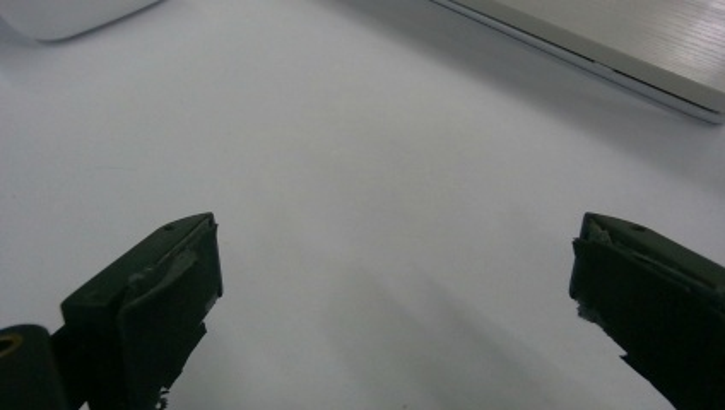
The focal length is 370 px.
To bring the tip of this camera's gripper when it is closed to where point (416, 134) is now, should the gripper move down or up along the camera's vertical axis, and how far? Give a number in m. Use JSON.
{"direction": "up", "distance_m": 0.041}

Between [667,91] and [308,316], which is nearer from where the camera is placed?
[308,316]

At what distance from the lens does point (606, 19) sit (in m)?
0.202

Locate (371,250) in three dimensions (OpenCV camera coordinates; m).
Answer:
(0.004, 0.018, 0.148)

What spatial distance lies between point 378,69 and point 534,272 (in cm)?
13.5

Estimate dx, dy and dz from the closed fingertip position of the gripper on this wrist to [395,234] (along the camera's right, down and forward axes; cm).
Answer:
(0.5, 0.6, 4.0)

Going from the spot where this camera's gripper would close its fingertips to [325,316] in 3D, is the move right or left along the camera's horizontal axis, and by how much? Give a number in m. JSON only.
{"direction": "left", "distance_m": 0.022}

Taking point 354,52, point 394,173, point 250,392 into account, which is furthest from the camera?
point 354,52

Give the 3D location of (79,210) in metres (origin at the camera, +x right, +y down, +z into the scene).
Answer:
(-0.125, 0.003, 0.163)

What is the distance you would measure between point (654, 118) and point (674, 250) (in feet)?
0.482

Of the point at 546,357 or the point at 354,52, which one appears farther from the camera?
the point at 354,52

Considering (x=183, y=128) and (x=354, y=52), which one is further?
(x=354, y=52)

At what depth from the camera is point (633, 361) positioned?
2.92 inches

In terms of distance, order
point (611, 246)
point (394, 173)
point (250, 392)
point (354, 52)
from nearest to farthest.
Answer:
point (611, 246) < point (250, 392) < point (394, 173) < point (354, 52)

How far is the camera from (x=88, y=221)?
0.160m

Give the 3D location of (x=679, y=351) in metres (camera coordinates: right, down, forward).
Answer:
(0.056, 0.026, 0.065)

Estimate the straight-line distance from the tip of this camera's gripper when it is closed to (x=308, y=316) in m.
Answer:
0.050

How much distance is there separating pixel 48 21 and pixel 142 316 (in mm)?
264

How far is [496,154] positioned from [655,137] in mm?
77

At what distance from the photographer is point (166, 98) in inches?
7.91

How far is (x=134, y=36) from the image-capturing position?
0.764ft

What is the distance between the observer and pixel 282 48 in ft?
0.728

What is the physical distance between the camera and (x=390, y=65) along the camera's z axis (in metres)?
0.210

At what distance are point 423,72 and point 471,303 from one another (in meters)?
0.130

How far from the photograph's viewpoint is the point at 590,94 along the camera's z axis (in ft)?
0.631

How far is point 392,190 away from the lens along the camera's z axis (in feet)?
0.537

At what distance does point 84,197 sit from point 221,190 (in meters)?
0.062
